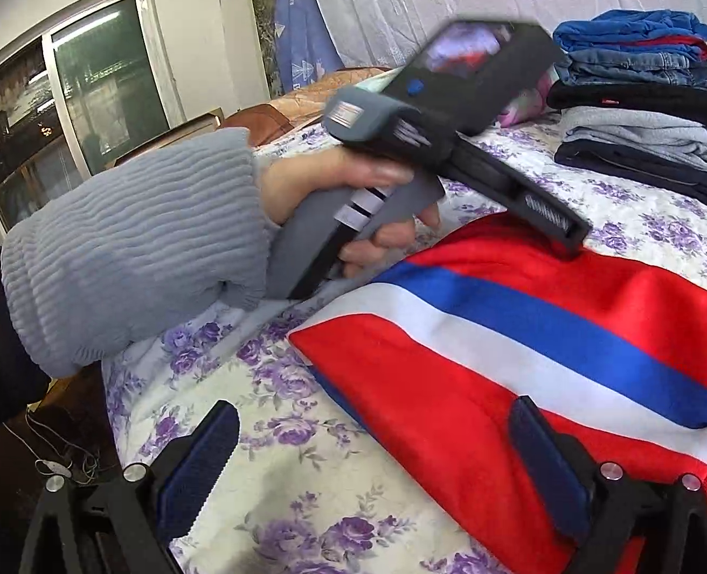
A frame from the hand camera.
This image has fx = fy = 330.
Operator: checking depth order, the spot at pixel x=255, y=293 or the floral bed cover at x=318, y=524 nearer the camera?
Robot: The floral bed cover at x=318, y=524
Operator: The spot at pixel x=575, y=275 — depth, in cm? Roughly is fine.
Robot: 14 cm
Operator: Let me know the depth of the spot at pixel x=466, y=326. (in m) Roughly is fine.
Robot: 0.13 m
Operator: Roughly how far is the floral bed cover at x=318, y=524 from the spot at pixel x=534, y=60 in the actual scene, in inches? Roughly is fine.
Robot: 9 in
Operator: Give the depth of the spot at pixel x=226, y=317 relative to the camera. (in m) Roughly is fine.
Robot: 0.21 m
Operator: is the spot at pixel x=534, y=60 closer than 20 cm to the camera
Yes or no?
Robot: Yes
